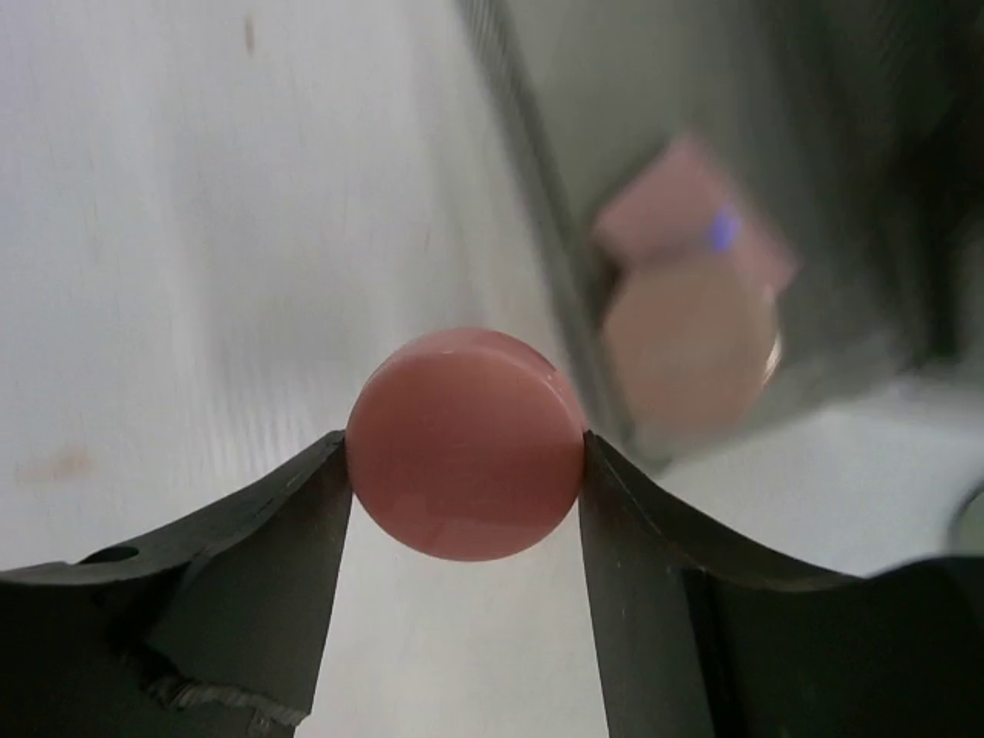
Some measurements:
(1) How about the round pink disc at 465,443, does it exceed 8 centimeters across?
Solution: No.
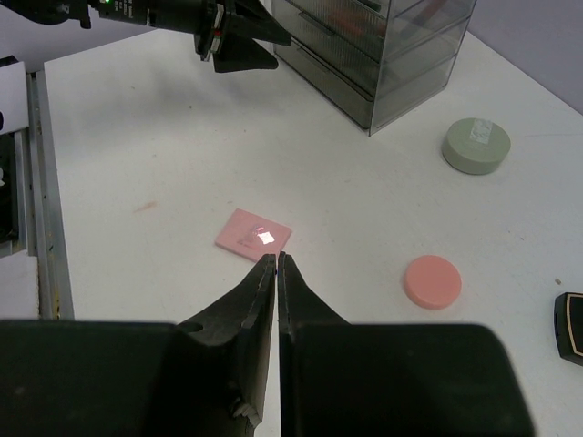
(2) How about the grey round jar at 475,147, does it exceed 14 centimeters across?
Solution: No.
